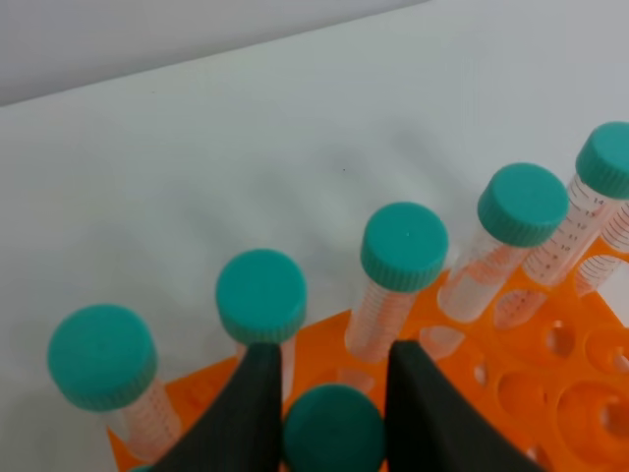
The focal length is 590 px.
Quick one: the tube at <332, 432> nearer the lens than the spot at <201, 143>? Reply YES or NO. YES
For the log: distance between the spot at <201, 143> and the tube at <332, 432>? approx. 8.4 in
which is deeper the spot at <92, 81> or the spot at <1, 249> the spot at <92, 81>
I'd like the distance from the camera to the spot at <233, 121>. approx. 11.9 in
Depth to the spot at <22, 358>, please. approx. 8.9 in
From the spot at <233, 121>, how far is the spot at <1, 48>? approx. 4.4 in
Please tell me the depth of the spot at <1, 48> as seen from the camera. approx. 11.1 in
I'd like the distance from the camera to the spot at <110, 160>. approx. 11.1 in
